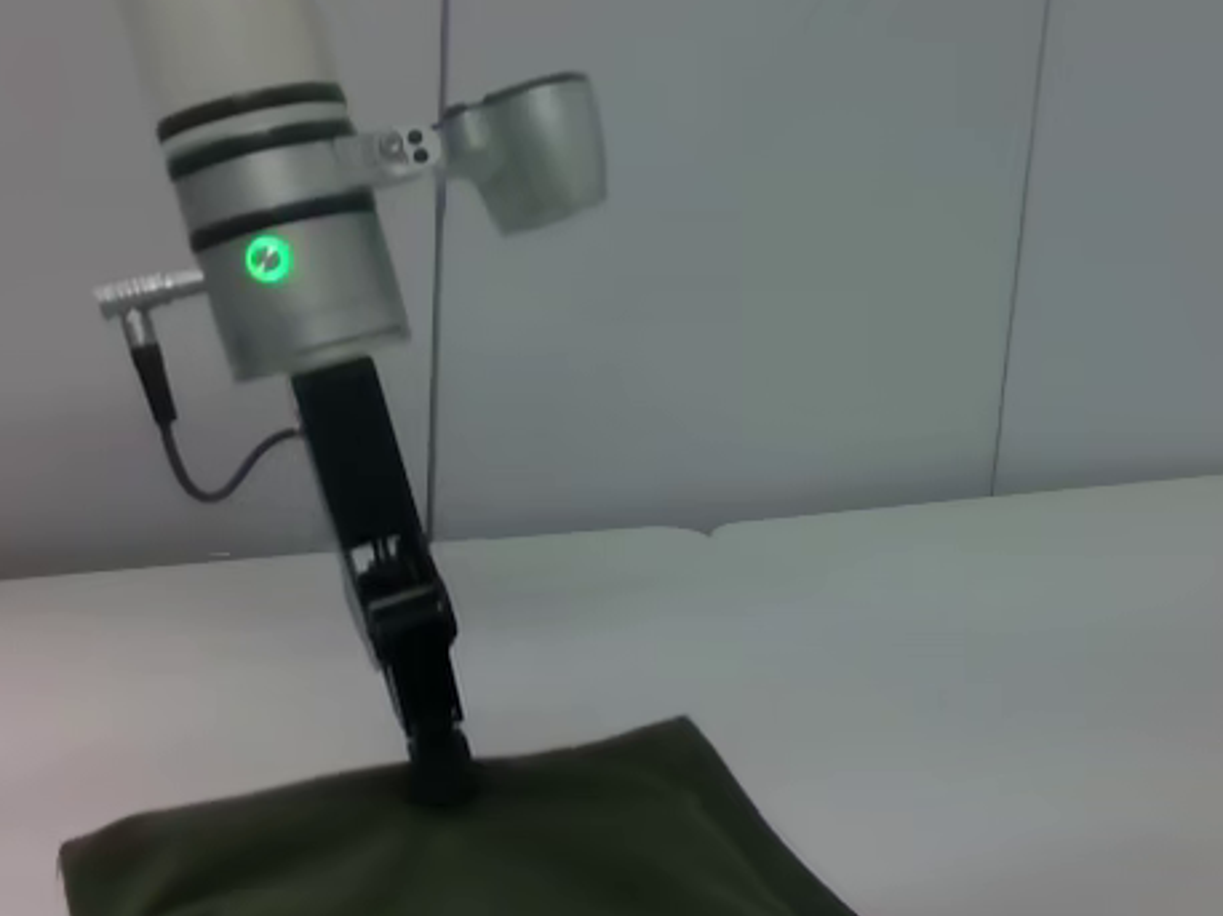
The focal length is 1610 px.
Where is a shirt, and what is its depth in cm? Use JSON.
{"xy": [476, 877], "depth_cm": 52.9}
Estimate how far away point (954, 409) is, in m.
1.069
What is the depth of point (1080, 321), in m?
1.093
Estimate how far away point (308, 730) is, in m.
0.666
